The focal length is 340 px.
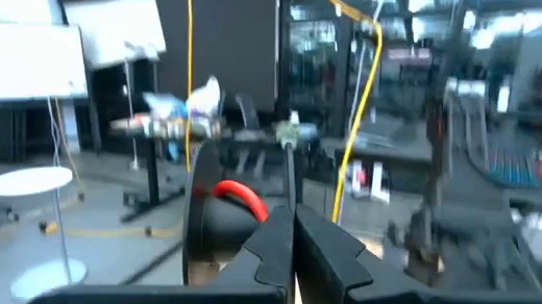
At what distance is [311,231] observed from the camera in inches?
3.23

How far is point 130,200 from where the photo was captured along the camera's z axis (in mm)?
3328

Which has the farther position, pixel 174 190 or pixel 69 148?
pixel 69 148

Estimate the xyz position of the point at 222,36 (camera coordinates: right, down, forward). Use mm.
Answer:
(-522, -1226, 3608)

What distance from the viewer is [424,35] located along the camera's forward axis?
3141 millimetres

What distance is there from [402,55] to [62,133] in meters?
4.533

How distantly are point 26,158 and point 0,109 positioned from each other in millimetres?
765

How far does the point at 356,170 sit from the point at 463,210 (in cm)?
343.7

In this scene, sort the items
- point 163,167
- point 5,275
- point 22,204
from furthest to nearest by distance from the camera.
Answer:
point 163,167 > point 22,204 > point 5,275

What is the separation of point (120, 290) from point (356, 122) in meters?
1.152

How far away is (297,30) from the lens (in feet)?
11.438

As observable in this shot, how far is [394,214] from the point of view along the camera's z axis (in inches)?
120.81

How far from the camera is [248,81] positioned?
3623 mm

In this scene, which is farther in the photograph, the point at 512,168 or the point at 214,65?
the point at 214,65

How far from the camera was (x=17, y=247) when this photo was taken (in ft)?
7.958

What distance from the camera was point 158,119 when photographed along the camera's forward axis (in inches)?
100.59

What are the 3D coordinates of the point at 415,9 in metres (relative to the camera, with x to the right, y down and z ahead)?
(1.290, -1.275, 3.114)

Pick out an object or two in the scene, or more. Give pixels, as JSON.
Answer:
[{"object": "coil", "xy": [215, 220]}]
